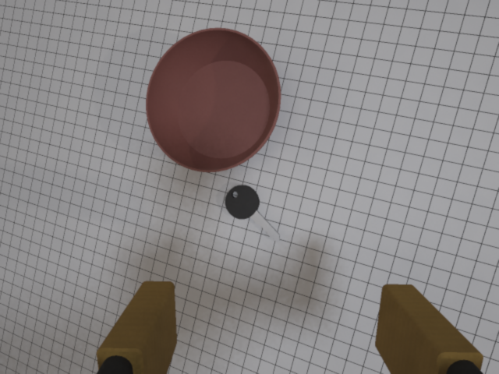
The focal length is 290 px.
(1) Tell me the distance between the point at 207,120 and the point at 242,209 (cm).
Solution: ~6.0cm
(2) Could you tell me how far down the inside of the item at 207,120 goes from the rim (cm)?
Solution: ~2.0cm
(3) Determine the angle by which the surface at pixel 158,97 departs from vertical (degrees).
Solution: ~19 deg
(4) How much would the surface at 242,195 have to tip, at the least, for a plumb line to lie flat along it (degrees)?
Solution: ~90 deg
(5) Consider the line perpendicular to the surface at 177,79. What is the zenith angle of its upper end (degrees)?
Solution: ~62 deg
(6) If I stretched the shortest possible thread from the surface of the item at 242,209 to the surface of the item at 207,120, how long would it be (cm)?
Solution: ~1.5cm
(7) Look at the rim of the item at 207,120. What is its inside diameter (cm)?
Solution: ~7.6cm
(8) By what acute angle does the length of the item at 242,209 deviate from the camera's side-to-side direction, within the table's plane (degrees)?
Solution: ~28 deg
